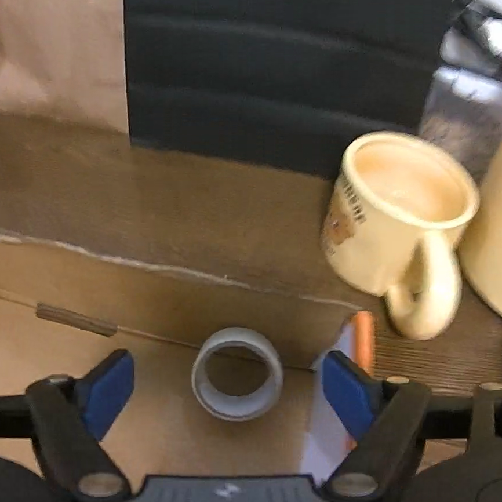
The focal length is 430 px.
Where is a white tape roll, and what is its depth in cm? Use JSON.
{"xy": [220, 404], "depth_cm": 21.8}
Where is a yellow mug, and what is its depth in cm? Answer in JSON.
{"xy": [410, 260], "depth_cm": 24.9}
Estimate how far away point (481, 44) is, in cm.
26.9
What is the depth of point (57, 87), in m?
0.395
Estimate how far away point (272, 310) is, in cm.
21.3
